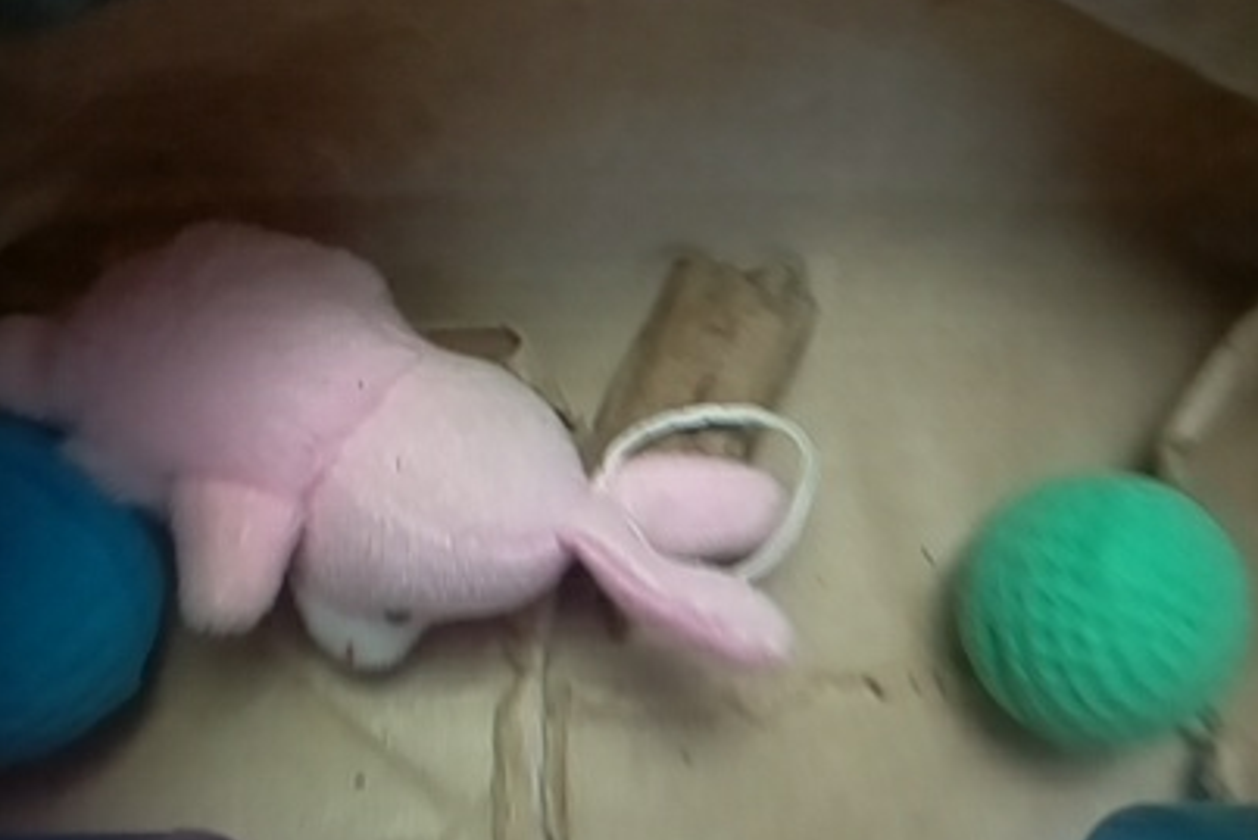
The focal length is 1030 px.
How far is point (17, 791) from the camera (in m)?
0.134
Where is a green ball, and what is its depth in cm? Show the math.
Position in the image: (1103, 582)
Endpoints: (959, 612), (1250, 612)
Size in pixels = 1250 - 959 = 291 px
Actual size ~ 3.8 cm
Distance from the camera = focal length * actual size / size in pixels = 1030 * 3.8 / 291 = 13.5 cm
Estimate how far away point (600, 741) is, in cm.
15.0
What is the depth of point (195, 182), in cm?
14.5
